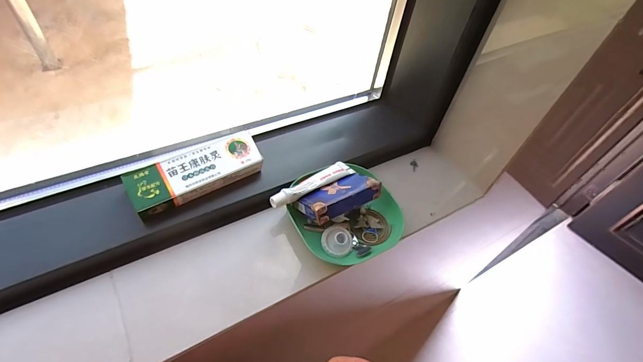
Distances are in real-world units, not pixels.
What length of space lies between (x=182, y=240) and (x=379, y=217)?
233 mm

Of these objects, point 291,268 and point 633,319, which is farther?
point 633,319

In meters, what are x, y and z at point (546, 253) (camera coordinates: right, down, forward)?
(1.132, 0.367, 1.660)

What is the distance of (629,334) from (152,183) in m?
1.916

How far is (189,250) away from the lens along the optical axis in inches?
13.77

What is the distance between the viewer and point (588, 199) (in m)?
1.547

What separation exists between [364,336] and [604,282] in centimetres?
118.5

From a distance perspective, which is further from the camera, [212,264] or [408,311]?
[408,311]

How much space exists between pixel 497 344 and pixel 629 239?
77.3 centimetres

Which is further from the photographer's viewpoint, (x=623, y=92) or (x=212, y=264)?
(x=623, y=92)

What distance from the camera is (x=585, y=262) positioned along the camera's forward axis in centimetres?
155.5

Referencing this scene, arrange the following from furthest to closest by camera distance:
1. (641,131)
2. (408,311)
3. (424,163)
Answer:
(641,131) > (408,311) > (424,163)

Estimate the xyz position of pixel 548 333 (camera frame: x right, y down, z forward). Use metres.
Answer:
(0.877, 0.593, 1.270)

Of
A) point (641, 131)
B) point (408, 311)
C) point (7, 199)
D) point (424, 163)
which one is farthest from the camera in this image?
point (641, 131)

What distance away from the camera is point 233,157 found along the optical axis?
363 millimetres

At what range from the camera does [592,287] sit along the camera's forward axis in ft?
4.983

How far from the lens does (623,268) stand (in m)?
1.461

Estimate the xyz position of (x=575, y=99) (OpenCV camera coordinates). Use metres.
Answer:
(1.188, -0.379, 1.553)

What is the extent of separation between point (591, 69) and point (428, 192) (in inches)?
60.78

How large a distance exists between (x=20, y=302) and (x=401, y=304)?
113.4 centimetres

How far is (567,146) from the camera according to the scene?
1589 millimetres

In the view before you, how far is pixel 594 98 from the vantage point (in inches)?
58.05

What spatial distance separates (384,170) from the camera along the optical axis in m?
0.464
